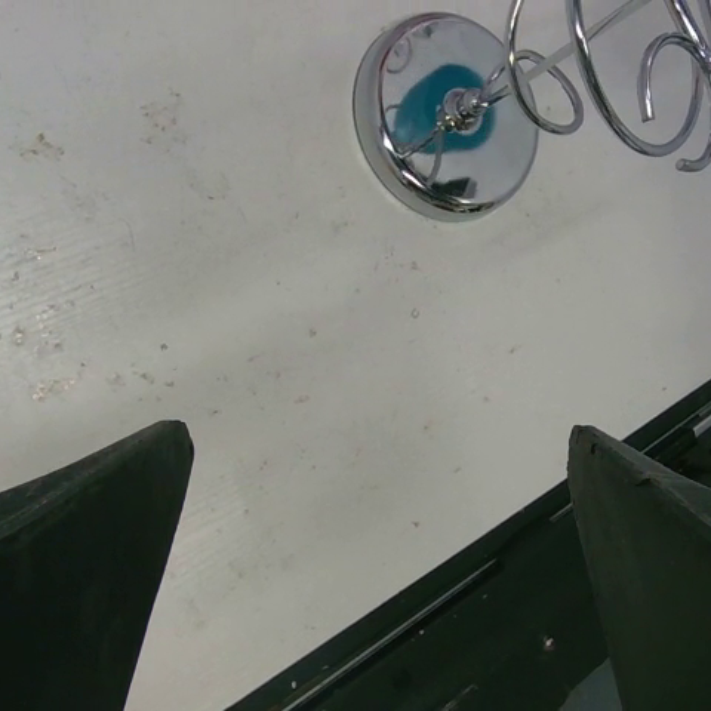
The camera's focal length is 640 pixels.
estimated depth of the rack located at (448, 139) ... 0.450 meters.
the rack left or right of hand ... Right.
